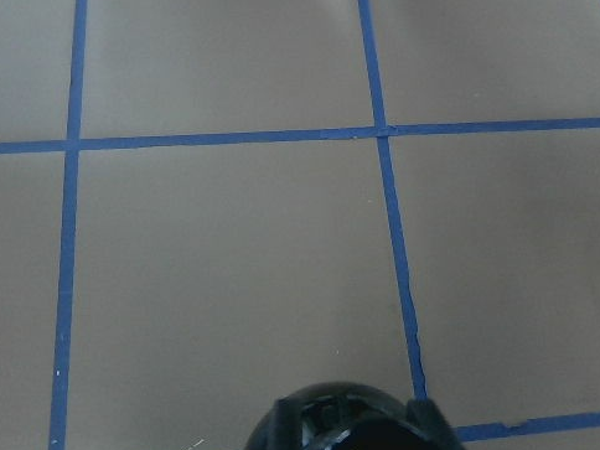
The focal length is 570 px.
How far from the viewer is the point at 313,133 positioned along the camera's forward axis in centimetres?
46.8

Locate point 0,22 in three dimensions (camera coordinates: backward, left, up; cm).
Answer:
(-48.6, 25.1, 17.0)

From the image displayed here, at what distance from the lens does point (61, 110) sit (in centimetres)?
45.9

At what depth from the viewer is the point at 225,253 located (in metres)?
0.426

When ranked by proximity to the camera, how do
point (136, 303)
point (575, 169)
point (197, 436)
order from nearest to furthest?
point (197, 436), point (136, 303), point (575, 169)

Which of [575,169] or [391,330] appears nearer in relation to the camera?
[391,330]

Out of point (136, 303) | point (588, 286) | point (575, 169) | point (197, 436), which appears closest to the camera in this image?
point (197, 436)

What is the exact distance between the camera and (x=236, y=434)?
1.247 feet

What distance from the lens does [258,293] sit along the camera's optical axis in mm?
417

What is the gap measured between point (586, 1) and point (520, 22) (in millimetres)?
77

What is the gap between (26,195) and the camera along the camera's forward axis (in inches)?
17.00

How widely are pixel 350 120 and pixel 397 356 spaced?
0.194 m

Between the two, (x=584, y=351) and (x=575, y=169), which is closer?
(x=584, y=351)

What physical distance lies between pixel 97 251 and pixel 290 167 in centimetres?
15.8

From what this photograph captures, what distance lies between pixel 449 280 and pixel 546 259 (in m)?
0.081

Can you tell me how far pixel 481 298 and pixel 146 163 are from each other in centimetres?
27.6

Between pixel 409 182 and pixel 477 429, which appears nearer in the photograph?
pixel 477 429

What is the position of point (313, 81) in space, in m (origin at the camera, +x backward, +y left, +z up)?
(-0.486, -0.011, 0.122)

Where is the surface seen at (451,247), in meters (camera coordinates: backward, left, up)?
(-0.440, -0.117, -0.017)

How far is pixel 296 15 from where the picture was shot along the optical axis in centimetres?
51.0

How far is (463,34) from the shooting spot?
0.516 metres

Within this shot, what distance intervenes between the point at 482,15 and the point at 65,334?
444mm

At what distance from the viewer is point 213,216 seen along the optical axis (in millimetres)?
436
